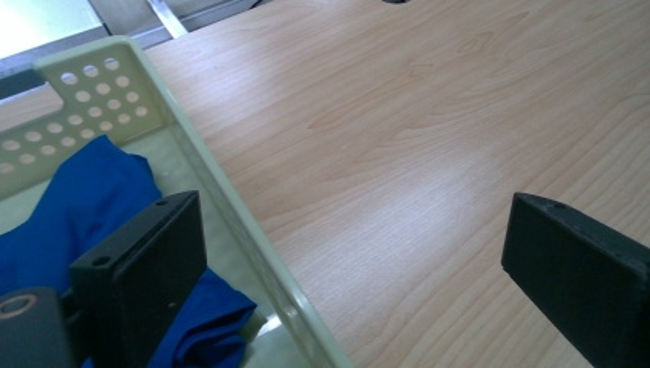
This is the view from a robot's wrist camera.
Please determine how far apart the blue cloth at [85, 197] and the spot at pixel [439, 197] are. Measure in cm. 25.3 centimetres
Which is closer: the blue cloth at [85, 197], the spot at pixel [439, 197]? the blue cloth at [85, 197]
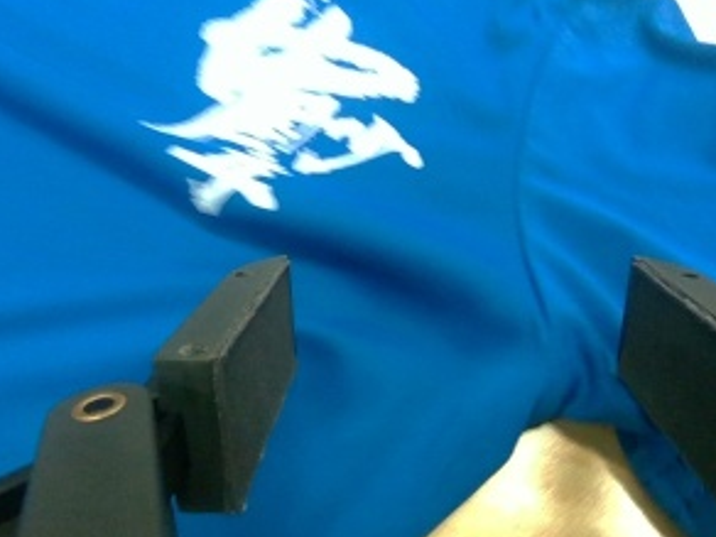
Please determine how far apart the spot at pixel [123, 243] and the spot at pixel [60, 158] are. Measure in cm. 3.3 centimetres
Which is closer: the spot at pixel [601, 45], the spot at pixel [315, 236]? the spot at pixel [315, 236]
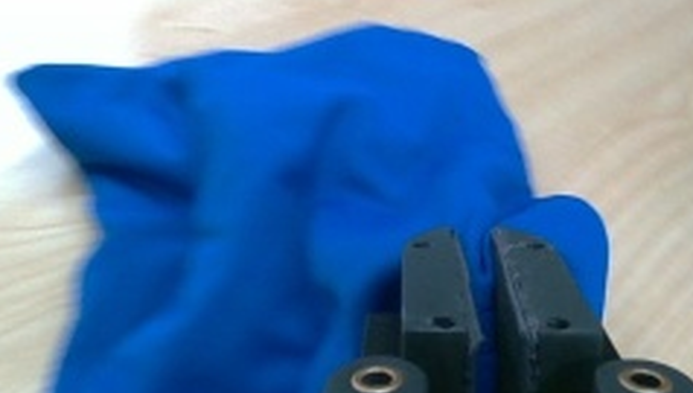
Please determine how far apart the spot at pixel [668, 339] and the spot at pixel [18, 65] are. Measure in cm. 25.2 centimetres
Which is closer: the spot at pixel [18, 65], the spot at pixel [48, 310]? the spot at pixel [48, 310]
